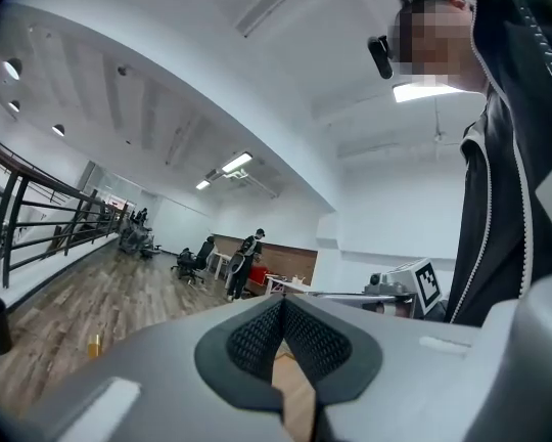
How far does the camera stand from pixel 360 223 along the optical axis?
2.38 m

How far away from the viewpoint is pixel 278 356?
527 millimetres

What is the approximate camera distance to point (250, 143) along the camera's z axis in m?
1.54

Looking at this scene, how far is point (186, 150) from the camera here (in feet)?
13.70

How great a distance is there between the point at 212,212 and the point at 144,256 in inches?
129.79

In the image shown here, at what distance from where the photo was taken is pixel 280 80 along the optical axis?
163.2 cm

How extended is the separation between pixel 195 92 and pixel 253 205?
3.99 m

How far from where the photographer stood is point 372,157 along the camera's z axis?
7.801ft

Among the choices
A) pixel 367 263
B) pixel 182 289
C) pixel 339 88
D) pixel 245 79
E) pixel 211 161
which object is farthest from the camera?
pixel 211 161

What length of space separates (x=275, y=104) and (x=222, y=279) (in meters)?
4.58

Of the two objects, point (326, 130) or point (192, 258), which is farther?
point (192, 258)

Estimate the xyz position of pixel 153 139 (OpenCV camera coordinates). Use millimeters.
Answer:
(-3963, -2612, 3884)

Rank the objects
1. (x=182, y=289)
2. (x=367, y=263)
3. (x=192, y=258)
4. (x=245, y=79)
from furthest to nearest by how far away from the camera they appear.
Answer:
(x=192, y=258), (x=182, y=289), (x=367, y=263), (x=245, y=79)

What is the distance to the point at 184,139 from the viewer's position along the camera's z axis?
3.63 meters

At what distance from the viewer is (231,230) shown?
205.96 inches

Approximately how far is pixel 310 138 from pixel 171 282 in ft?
11.99

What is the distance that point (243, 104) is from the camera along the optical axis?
1.32m

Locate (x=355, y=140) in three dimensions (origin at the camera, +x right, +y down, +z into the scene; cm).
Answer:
(140.1, -143.0, 236.1)

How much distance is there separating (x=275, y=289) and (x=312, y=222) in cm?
155.1

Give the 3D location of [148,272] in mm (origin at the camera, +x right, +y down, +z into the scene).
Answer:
(-2683, 1091, 2640)

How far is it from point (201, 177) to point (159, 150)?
1.85m

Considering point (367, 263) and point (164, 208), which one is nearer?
point (367, 263)

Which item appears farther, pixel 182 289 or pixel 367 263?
pixel 182 289
